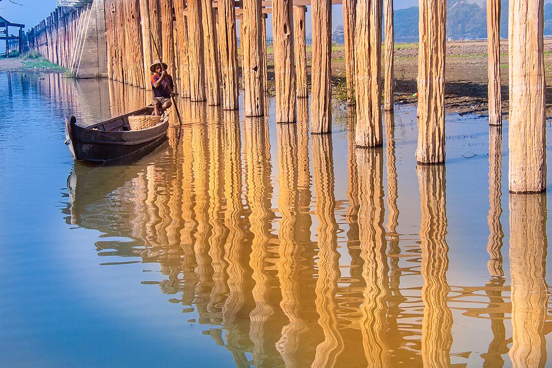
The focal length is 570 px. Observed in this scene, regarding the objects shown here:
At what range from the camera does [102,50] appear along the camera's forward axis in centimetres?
3475

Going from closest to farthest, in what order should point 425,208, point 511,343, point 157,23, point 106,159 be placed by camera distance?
point 511,343 < point 425,208 < point 106,159 < point 157,23

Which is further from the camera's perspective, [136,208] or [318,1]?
[318,1]

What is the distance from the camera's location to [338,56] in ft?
145

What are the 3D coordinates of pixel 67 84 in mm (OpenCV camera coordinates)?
(-10983, -5243, 30000)

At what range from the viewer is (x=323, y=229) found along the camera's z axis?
5438mm

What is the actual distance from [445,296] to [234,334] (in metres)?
1.48

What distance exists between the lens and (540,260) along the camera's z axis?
4469 millimetres

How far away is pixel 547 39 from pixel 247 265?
5974 cm

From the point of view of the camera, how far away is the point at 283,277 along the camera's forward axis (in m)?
4.33

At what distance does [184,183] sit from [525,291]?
15.3 ft

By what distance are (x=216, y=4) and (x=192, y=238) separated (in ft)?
45.1

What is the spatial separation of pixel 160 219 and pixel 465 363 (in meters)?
3.57

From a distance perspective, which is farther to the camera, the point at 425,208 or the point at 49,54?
the point at 49,54

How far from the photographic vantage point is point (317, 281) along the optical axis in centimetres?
423

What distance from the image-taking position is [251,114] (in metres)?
12.9

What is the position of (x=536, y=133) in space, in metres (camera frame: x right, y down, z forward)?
(2.66, -0.52, 5.82)

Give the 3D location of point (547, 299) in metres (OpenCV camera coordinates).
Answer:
(1.81, 0.77, 3.80)

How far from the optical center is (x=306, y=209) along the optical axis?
20.0 ft

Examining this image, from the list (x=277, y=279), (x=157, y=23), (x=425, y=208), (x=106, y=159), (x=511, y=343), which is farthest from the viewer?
(x=157, y=23)

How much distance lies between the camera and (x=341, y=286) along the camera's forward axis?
412 centimetres

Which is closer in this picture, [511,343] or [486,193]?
[511,343]

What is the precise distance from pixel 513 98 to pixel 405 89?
1250 cm
